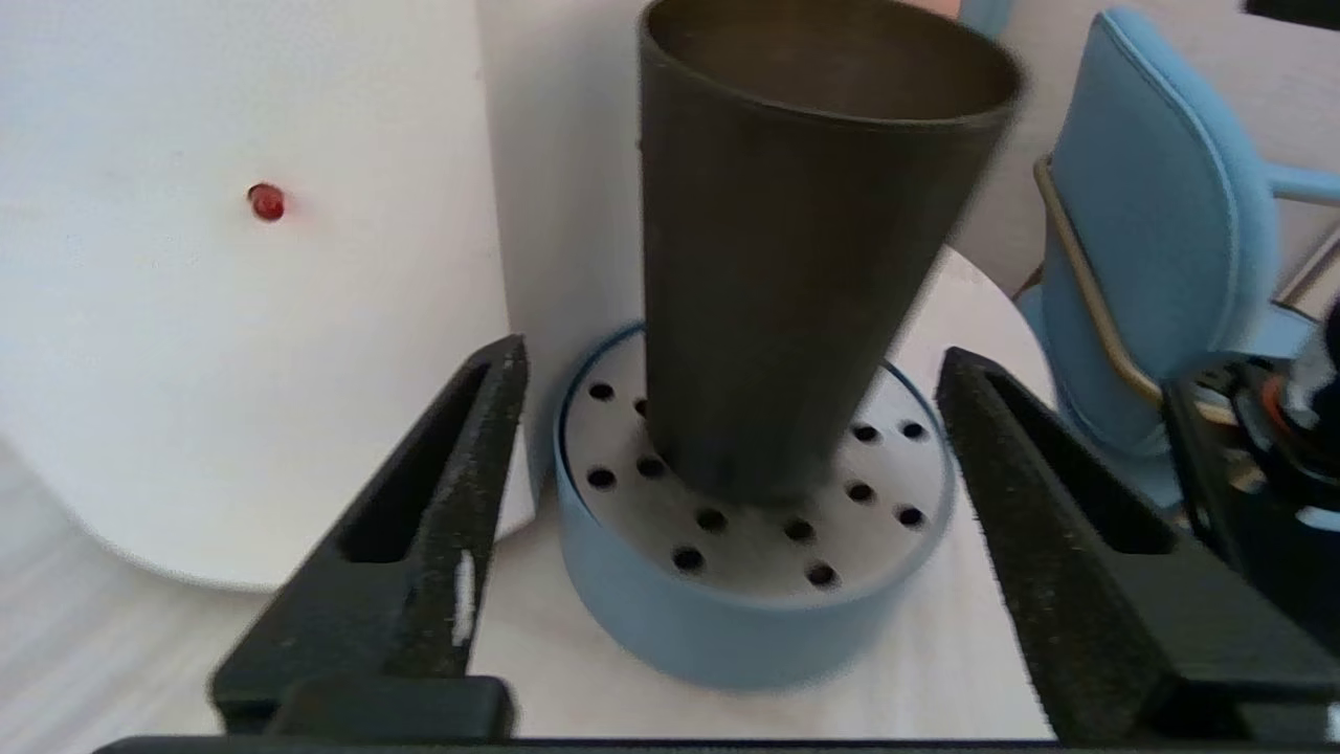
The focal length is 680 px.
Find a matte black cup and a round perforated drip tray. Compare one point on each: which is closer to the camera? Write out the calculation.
Matte black cup: at (796, 263), depth ≈ 13.3 cm
Round perforated drip tray: at (723, 629), depth ≈ 18.2 cm
Depths: 13.3 < 18.2
Answer: matte black cup
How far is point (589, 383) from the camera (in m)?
0.217
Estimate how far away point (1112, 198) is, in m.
0.714
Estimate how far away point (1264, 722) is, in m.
0.065
